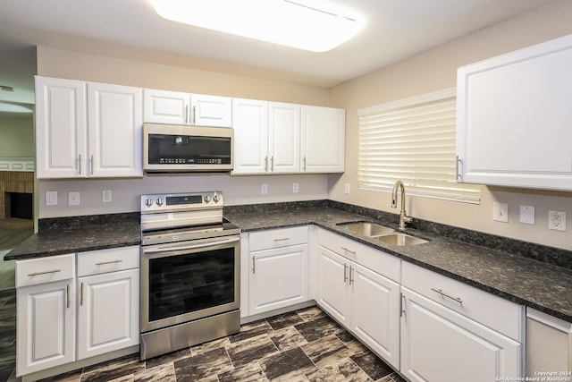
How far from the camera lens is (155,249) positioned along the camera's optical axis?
214 cm

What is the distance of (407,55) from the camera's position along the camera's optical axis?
2.48 m

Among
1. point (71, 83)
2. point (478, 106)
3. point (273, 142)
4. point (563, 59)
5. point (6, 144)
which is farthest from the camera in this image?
point (6, 144)

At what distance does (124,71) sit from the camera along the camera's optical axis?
2578mm

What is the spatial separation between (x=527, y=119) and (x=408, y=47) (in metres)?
1.15

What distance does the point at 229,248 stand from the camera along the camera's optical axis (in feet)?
7.95

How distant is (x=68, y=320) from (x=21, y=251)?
0.53m

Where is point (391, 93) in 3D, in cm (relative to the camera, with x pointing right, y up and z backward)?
(96, 88, -271)

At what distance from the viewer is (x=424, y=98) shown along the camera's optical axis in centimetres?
238

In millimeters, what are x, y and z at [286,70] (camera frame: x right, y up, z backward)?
(4, 1147, -2852)

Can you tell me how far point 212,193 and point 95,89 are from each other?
1.23 metres

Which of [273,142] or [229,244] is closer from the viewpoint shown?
[229,244]

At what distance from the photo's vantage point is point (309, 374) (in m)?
2.02

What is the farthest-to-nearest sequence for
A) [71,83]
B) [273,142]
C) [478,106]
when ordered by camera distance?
[273,142] → [71,83] → [478,106]

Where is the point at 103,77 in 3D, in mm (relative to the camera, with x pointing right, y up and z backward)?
(-1526, 948, -2504)

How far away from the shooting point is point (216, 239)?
7.74ft

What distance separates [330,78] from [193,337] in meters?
2.72

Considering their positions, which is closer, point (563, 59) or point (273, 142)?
point (563, 59)

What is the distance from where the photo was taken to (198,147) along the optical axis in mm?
2488

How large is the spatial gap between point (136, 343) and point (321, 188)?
2.38 metres

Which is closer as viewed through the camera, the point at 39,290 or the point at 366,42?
the point at 39,290

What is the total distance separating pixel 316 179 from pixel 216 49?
1.81 m

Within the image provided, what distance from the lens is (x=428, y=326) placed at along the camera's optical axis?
1703 mm
